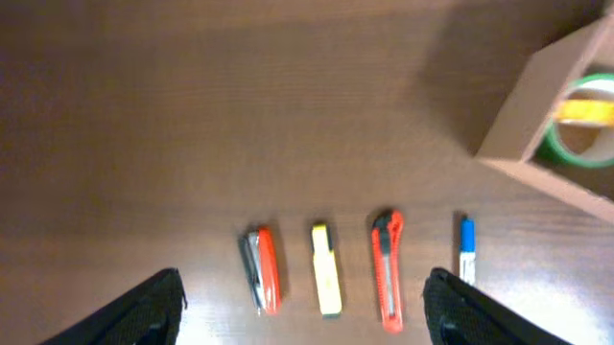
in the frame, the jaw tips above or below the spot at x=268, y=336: Above.
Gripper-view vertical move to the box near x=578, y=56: Up.
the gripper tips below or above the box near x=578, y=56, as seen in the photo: Below.
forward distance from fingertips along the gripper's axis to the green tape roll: 0.223 meters.
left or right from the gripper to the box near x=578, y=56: Right.
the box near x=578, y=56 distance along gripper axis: 0.207 meters.
